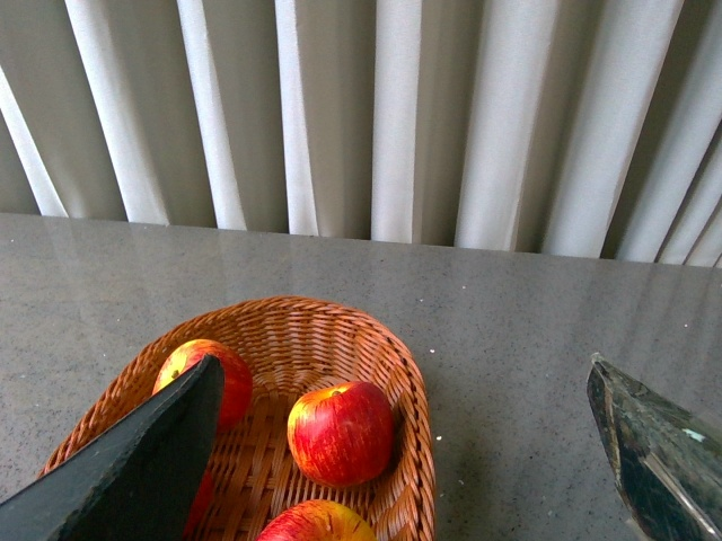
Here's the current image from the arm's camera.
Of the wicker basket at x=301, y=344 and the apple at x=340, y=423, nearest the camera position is the apple.
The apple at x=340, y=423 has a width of 71 mm.
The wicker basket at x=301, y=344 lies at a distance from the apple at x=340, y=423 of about 158 mm.
